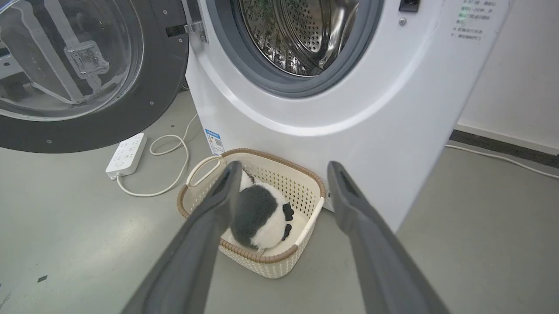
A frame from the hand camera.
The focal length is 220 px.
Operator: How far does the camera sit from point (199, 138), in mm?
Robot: approx. 911 mm
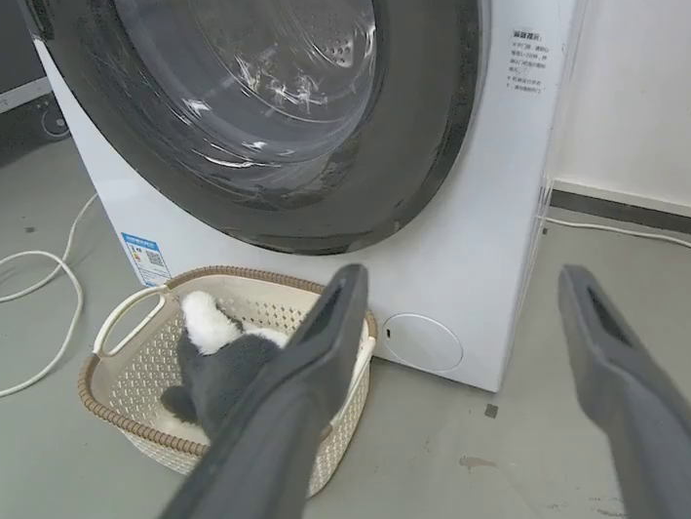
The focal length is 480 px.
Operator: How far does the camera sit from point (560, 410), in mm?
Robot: approx. 630 mm
